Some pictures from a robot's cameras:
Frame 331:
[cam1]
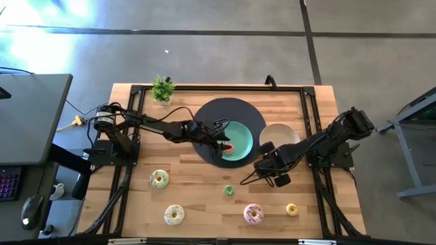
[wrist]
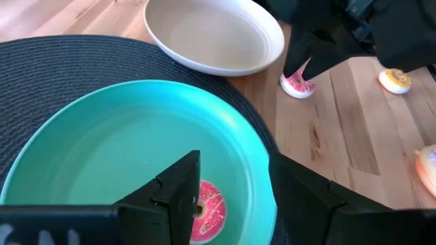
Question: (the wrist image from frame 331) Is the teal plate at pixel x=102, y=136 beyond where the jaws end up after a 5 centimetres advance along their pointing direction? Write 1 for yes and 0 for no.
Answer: 1

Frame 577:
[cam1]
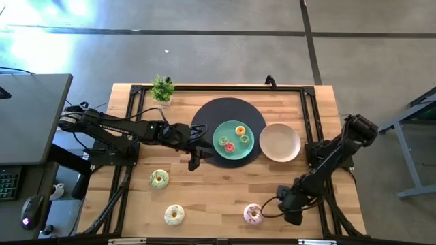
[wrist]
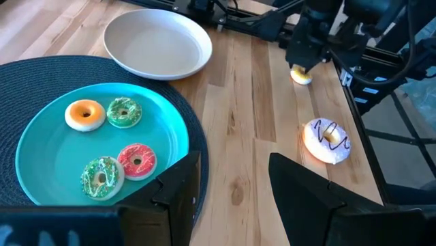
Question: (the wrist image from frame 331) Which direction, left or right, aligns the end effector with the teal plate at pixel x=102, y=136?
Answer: Confirmed: left.

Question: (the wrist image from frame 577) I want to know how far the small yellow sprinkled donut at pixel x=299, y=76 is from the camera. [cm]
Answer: Around 49.2 centimetres.

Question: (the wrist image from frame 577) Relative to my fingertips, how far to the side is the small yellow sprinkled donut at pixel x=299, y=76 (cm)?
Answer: That's 16.8 centimetres to the right.

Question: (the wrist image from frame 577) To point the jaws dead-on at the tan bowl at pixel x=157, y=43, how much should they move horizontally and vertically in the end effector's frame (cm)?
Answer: About 13.9 centimetres to the left and 5.7 centimetres up.

